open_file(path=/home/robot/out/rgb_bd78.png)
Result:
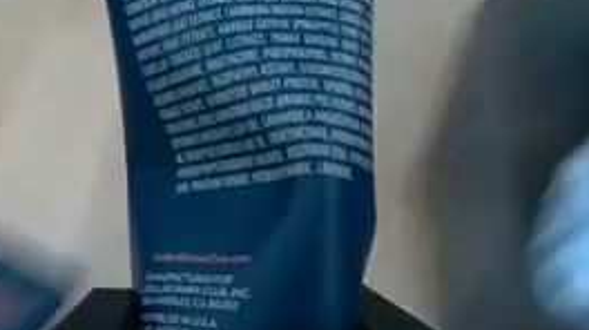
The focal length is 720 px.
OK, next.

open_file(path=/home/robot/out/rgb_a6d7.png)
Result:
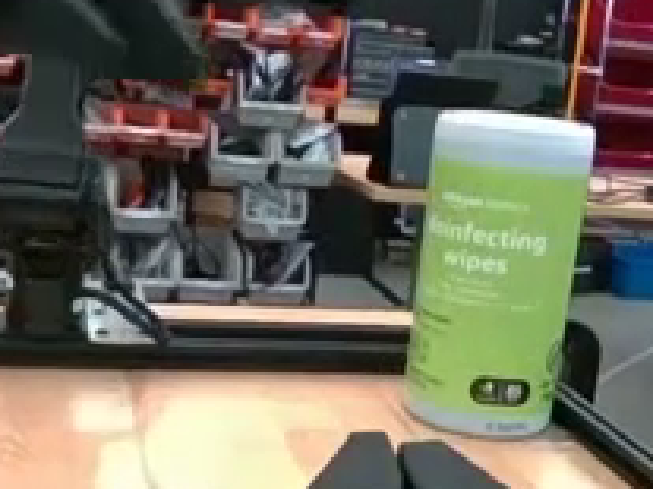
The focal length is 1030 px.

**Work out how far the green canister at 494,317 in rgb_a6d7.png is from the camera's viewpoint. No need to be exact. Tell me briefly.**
680 millimeters from the camera.

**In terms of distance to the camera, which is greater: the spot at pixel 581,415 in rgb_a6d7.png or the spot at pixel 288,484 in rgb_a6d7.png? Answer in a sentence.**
The spot at pixel 581,415 in rgb_a6d7.png is the farther one.

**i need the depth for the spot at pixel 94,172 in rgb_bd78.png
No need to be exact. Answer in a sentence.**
It's 298 millimeters away.

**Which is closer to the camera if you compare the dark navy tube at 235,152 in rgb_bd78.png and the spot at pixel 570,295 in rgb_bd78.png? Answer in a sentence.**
It's the dark navy tube at 235,152 in rgb_bd78.png.

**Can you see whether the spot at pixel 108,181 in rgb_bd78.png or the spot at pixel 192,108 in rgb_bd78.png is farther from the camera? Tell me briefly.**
Looks like the spot at pixel 108,181 in rgb_bd78.png.

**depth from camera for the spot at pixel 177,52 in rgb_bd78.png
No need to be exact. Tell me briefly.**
89 millimeters from the camera.

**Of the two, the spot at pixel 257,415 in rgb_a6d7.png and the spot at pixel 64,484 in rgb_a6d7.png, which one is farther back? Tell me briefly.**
The spot at pixel 257,415 in rgb_a6d7.png.

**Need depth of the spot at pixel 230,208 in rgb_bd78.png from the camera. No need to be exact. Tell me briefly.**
Roughly 85 millimeters.

